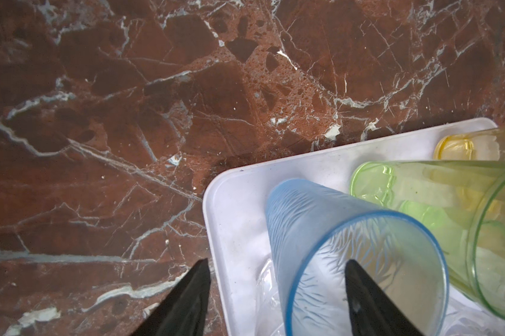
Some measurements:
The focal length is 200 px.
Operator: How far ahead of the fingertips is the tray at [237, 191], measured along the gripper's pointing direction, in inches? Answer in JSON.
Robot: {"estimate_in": 4.5}
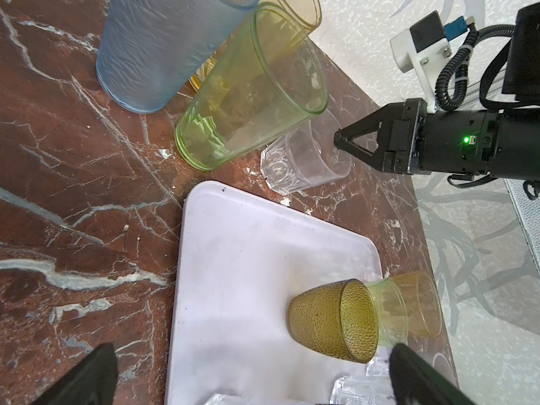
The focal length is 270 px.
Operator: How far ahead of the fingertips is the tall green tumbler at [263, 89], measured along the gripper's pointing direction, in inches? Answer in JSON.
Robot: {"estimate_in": 5.3}
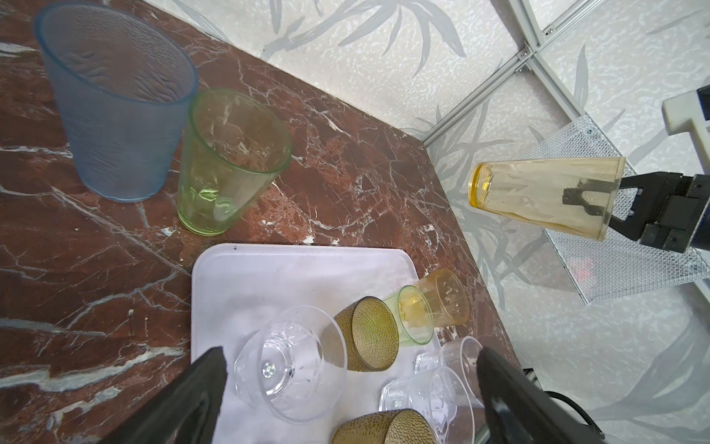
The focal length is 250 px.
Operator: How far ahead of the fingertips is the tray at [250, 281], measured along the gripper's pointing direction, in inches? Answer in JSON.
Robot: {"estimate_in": 6.7}
